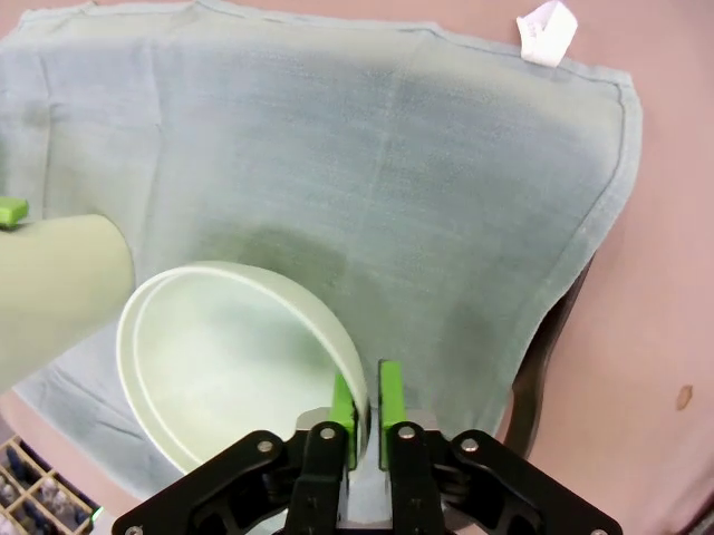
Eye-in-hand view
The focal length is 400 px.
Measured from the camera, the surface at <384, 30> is 14.8cm away.
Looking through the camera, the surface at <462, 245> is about 16.2cm away.
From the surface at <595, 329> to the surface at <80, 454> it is 43.7cm.
